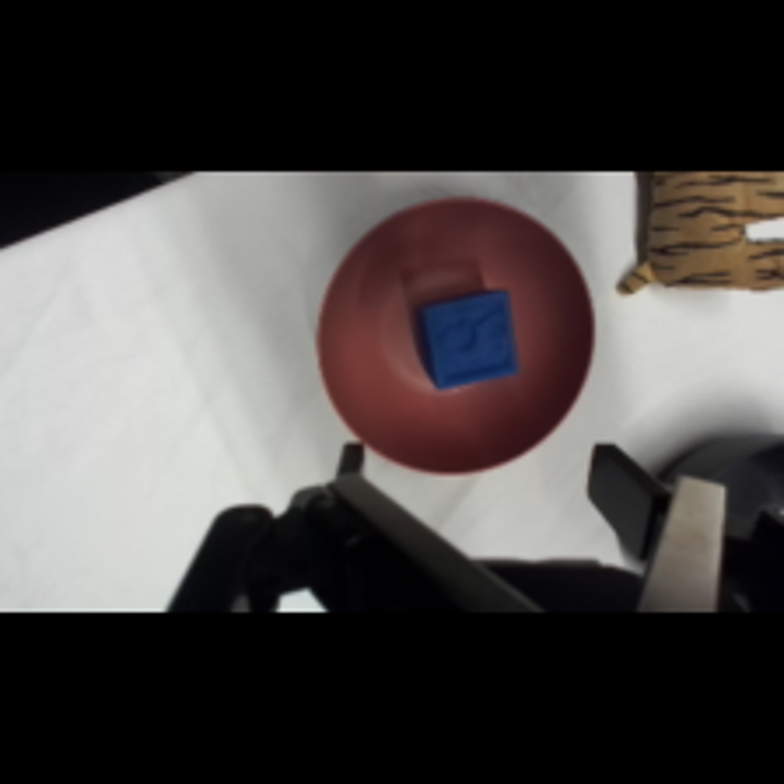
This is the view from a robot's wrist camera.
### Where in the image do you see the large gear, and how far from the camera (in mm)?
can't see any large gear

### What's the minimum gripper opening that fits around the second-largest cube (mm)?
not visible

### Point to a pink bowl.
column 376, row 288

